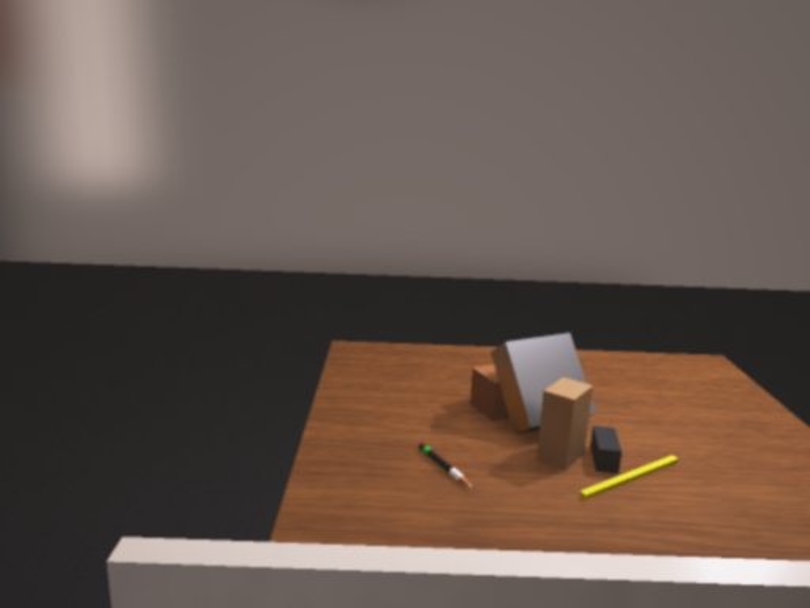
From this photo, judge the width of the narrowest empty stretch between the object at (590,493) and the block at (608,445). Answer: 1.2 cm.
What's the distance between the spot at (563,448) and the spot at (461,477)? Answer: 14.5 cm.
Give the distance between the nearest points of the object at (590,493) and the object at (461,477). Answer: 13.2 cm.
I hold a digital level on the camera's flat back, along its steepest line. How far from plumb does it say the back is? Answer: 17°.
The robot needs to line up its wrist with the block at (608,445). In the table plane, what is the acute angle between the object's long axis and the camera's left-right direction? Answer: 82°.
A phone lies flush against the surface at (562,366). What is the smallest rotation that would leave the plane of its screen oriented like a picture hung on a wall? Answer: 38°.
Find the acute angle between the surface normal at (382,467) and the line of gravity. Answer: 0°.
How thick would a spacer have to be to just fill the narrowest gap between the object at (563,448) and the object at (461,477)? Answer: 11.9 cm.
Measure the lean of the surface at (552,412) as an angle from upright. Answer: 0°.
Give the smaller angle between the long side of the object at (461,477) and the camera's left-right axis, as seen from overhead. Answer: 59°.
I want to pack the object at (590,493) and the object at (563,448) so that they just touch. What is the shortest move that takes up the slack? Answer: 5.3 cm.
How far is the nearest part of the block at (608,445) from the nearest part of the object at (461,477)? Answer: 17.7 cm.
